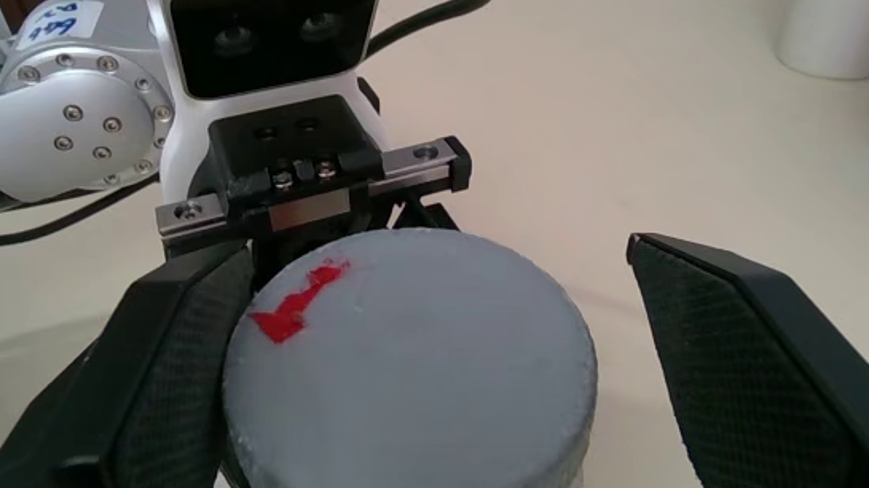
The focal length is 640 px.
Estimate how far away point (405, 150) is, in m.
0.16
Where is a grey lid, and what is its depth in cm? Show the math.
Pixel: (405, 366)
Edges: (225, 407), (593, 407)
Apparent size = 593 − 225 = 368 px
Real size ≈ 4.4 cm
Distance = focal length × real size ÷ apparent size = 640 × 4.4 ÷ 368 = 7.7 cm
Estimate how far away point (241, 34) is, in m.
0.13
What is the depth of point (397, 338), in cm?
8.4
